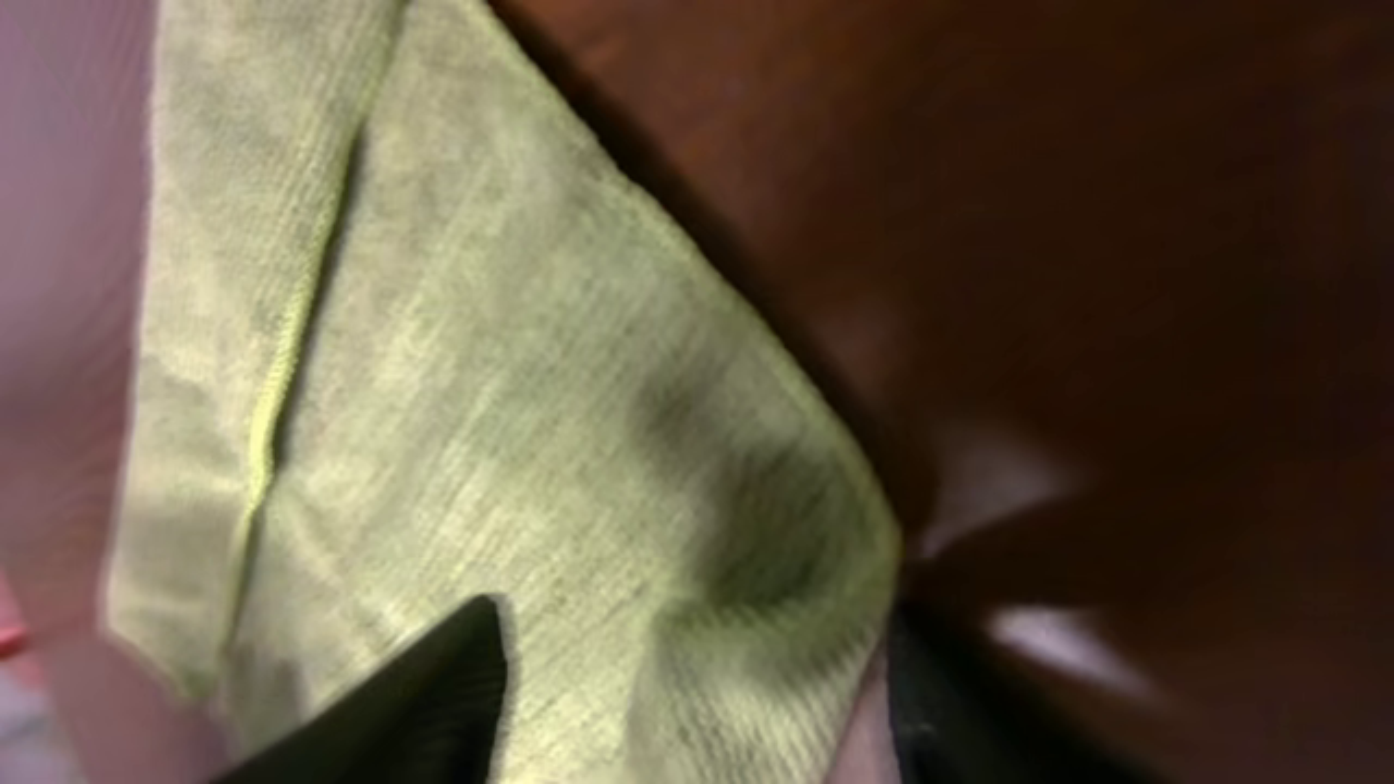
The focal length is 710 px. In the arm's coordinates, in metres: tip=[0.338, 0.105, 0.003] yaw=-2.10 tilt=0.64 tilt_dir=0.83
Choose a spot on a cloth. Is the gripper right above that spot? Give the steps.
Cloth: at (475, 403)
Spot straight below the gripper: (689, 648)
Error right in the image ~ -0.066 m
Error up in the image ~ 0.017 m
Image right, in the arm's axes = (cos(yaw), sin(yaw)) = (cos(-2.10), sin(-2.10)) = (-0.505, -0.863)
Image up, in the arm's axes = (-sin(yaw), cos(yaw)) = (0.863, -0.505)
Move = error right * image right + error up * image up = -0.066 * (-0.505, -0.863) + 0.017 * (0.863, -0.505) = (0.048, 0.048) m
Goal = tip + move = (0.338, 0.105) + (0.048, 0.048) = (0.386, 0.153) m
Distance to move = sqrt(0.048**2 + 0.048**2) = 0.068 m
Lined up (within 0.02 m)? 0.068 >= 0.02, so no
